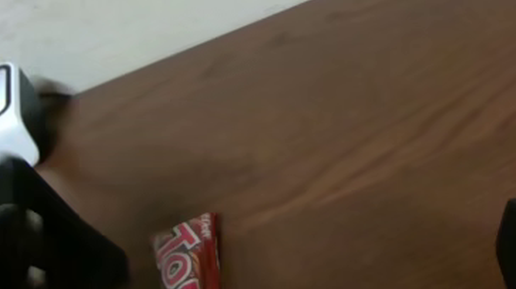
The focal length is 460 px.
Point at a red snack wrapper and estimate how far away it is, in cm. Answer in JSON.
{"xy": [186, 254], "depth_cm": 29.1}
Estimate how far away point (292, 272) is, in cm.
27.6
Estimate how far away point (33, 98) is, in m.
0.545
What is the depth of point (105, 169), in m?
0.437
